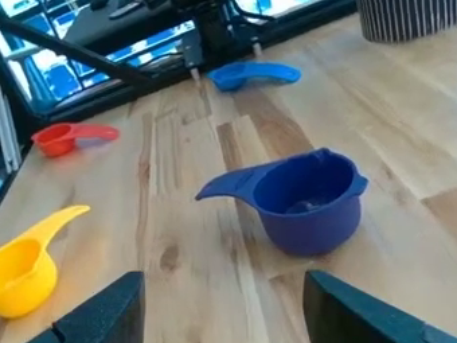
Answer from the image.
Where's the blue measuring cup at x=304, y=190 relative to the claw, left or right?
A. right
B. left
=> A. right
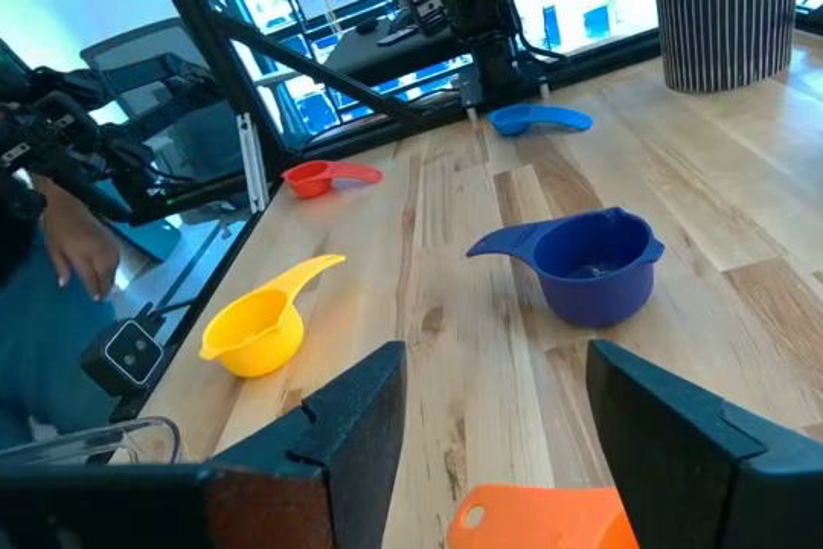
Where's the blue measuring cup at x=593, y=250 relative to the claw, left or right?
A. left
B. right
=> B. right
